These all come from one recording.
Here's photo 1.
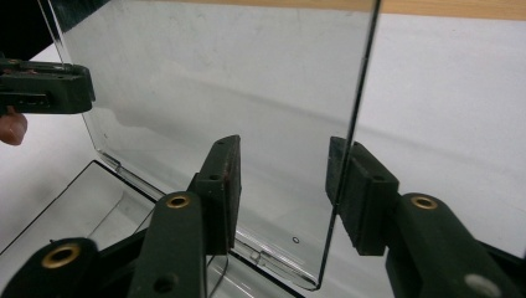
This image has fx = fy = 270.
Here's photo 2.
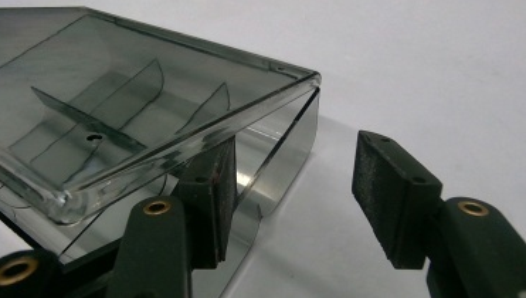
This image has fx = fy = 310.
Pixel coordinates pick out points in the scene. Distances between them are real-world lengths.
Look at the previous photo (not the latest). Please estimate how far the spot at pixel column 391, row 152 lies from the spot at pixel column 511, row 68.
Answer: It comes to 4.6 inches.
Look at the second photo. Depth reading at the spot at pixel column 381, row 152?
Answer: Close to 3.4 inches.
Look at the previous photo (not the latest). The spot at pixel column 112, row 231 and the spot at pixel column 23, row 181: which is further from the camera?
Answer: The spot at pixel column 23, row 181.
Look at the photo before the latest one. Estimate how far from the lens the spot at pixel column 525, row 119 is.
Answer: 7.0 inches.
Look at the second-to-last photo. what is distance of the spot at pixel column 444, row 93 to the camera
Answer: 8.1 inches from the camera.
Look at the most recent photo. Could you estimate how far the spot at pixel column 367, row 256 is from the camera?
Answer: Its depth is about 5.5 inches.
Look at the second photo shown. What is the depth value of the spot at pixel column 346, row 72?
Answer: Somewhere near 8.6 inches.
